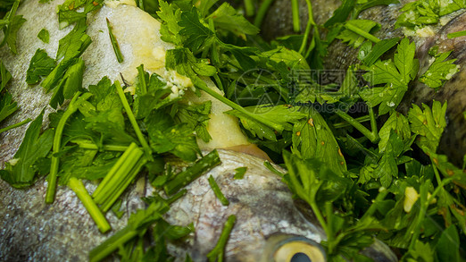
Input: what is distance of the parsley stem at 58,146 to the camera
(Unit: centimeters)
Output: 19.3cm
Input: what is distance of point 331,204 to the camera
(Unit: centimeters)
Output: 19.0cm
Input: what is distance of point 100,29 to the camera
(Unit: centimeters)
Output: 22.0cm
Input: what is distance of point 55,148 to the camera
(Unit: centimeters)
Output: 19.3cm
Input: what is distance of point 14,180 to the camera
(Unit: centimeters)
Output: 19.6cm
